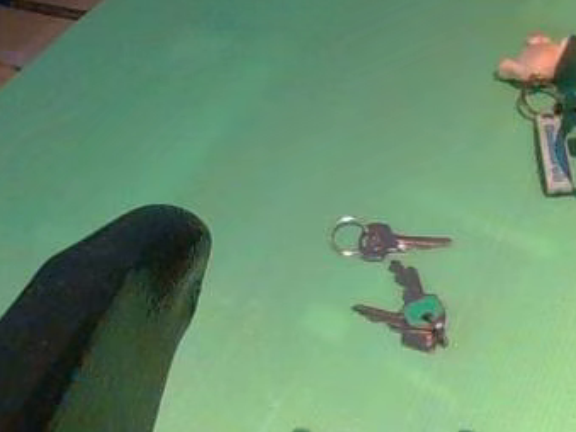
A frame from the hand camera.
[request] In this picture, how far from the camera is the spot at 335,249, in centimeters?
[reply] 38.5 cm
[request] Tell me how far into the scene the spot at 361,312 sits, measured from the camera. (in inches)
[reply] 14.0 in
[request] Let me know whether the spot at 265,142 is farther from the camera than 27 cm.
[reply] Yes
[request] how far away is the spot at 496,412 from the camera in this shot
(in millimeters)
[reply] 307 mm
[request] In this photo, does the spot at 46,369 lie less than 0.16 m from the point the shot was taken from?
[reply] Yes
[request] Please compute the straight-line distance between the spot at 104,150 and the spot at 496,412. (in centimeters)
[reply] 32.3 cm
